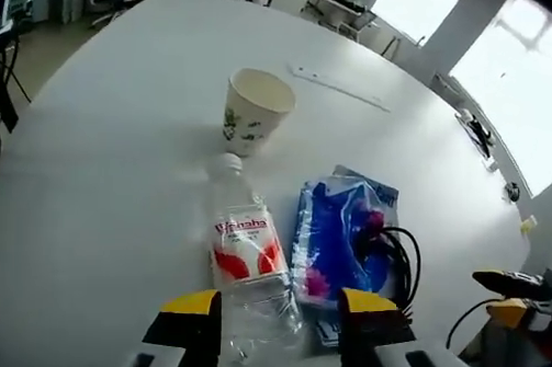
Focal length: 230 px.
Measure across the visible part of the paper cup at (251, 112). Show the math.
Actual span: about 5.9 cm
Opposite edges: (227, 92), (273, 131)
Apparent span = sqrt((273 - 227)^2 + (131 - 92)^2) = 60 px
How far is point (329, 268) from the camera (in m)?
0.201
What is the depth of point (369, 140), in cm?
39.4
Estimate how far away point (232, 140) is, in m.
0.243
